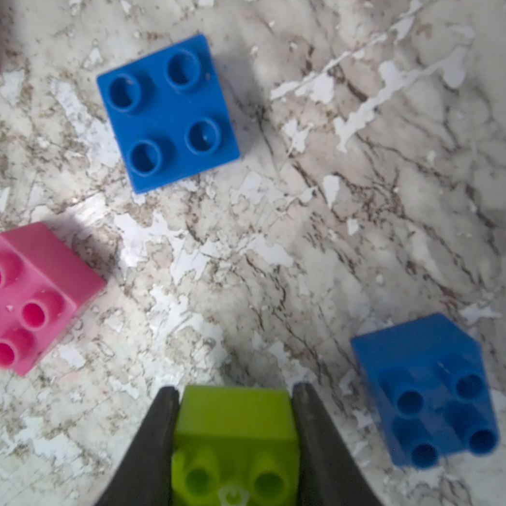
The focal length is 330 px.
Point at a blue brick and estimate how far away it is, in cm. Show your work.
Location: (161, 95)
Edge pixels: (114, 133), (223, 95)
Size in the image = sqrt((223 - 114)**2 + (133 - 95)**2) = 115 px
Real size ~ 3.1 cm
Distance from the camera = focal length * real size / size in the image = 330 * 3.1 / 115 = 8.9 cm
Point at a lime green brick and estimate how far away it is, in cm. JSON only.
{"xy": [235, 439], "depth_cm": 7.8}
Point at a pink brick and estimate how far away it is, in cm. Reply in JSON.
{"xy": [25, 288], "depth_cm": 9.8}
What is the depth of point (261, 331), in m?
0.12
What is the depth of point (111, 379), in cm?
12.3
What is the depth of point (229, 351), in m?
0.12
